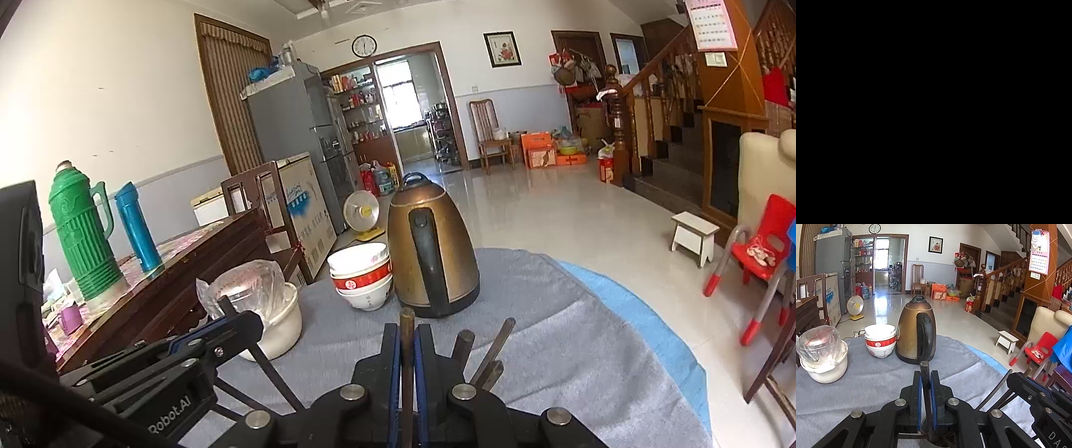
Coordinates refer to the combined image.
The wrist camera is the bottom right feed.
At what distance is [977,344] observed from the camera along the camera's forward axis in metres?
1.931

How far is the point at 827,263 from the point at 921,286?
9.423 feet

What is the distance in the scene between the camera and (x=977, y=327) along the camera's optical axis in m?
2.494

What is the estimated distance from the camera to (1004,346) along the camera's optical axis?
195.8 centimetres

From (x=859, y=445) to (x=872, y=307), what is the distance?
10.783 feet

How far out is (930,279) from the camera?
14.497 ft

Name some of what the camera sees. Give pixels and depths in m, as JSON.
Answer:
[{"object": "plastic-wrapped lid", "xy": [823, 355], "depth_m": 0.295}, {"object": "grey cloth", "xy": [868, 387], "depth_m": 0.367}, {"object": "dark chopstick", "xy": [925, 371], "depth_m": 0.115}, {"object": "bronze kettle", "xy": [917, 330], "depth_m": 0.441}]

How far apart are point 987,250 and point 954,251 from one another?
1481 mm

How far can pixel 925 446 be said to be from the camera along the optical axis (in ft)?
0.656

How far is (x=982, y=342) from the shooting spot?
200.8 cm

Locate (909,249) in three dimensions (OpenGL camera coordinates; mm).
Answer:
(-729, 2729, -3757)

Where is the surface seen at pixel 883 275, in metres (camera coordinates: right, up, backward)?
(-1.675, 2.073, -4.196)

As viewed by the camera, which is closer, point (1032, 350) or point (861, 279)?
point (1032, 350)

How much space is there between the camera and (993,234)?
387.9 cm

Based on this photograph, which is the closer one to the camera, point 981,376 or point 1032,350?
point 981,376

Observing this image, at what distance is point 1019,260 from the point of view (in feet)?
9.099

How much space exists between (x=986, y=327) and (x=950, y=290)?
84.11 inches

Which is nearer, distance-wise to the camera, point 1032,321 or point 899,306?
point 1032,321
